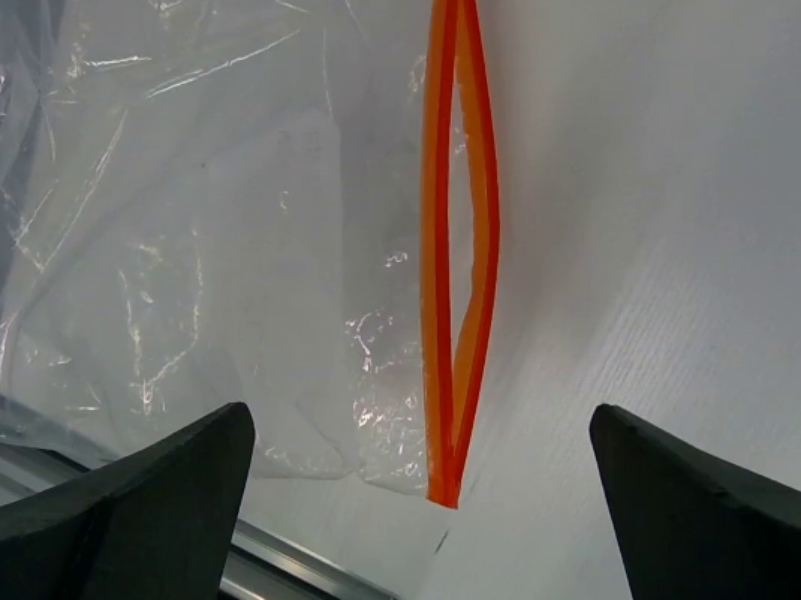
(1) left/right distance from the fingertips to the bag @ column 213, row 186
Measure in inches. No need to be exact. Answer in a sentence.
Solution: The lateral shift required before the jaws line up with the bag is 4 inches left.
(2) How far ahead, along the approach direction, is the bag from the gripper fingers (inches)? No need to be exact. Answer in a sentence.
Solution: The gripper's remaining advance to be level with the bag is 7 inches.
